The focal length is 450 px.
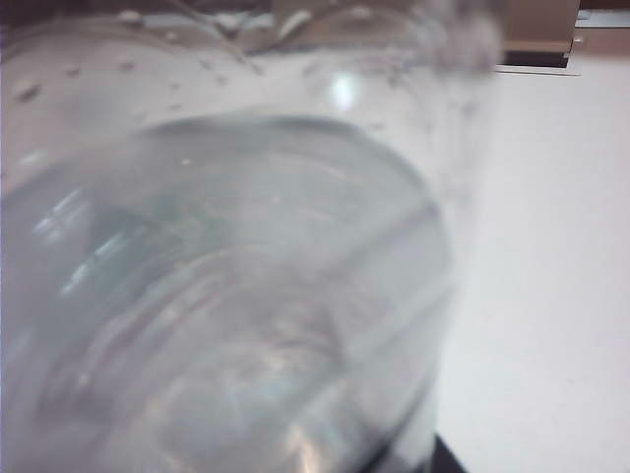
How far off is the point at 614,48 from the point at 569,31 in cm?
5.0

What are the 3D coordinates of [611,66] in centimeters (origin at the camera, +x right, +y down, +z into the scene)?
(26.0, -15.0, 40.0)

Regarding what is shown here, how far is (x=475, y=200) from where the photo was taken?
266 mm

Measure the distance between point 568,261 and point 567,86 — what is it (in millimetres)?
230

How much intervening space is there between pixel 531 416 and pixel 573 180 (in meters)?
0.17

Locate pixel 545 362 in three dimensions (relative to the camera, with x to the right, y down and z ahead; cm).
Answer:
(8.8, 4.9, 17.5)

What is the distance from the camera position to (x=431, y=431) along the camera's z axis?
15.8 cm

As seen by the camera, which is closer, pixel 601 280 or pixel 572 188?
pixel 601 280

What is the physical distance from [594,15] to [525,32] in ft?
0.27

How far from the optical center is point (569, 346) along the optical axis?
0.18 m

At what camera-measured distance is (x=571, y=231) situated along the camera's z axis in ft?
0.77

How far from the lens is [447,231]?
0.24 metres

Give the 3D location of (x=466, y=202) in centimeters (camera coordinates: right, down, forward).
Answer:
(8.6, -1.9, 26.5)

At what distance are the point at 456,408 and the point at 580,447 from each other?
0.04 metres

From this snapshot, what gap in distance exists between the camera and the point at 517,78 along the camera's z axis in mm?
405

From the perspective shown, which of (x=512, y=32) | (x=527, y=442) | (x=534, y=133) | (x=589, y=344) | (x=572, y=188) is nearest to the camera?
(x=527, y=442)

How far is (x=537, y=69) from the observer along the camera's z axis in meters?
0.41

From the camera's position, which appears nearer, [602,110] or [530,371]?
[530,371]

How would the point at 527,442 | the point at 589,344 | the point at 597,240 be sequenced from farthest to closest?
1. the point at 597,240
2. the point at 589,344
3. the point at 527,442

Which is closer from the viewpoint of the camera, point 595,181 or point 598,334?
point 598,334

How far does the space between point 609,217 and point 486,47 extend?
0.966ft

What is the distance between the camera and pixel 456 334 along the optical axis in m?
0.19

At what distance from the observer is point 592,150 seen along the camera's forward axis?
0.29 m
